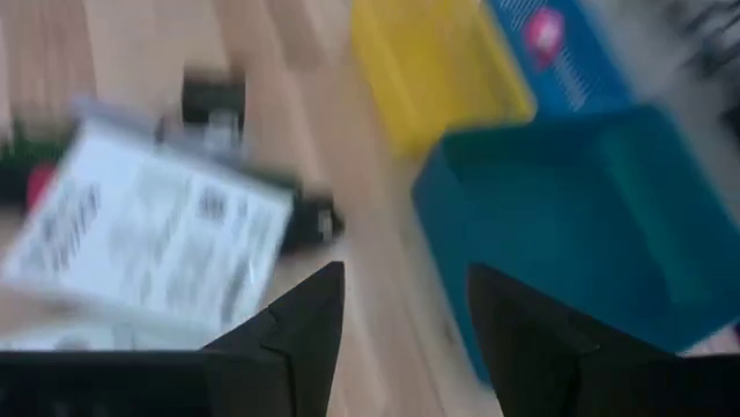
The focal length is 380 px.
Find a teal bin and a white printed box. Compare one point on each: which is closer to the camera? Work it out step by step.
Teal bin: at (569, 200), depth ≈ 35.5 cm
White printed box: at (150, 239), depth ≈ 19.3 cm
Comparison: 19.3 < 35.5
Answer: white printed box
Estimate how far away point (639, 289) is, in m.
0.344
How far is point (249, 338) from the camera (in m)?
0.062
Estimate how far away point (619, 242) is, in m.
0.357
